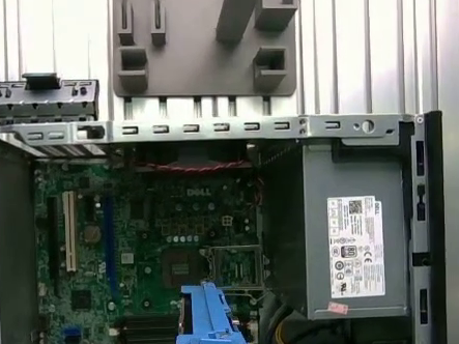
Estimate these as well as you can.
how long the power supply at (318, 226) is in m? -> 0.122 m
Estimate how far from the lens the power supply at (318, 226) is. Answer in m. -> 0.313 m
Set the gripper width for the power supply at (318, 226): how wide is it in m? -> 0.080 m
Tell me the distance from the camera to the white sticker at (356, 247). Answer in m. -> 0.314 m
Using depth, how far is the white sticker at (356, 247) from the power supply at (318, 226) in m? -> 0.034 m
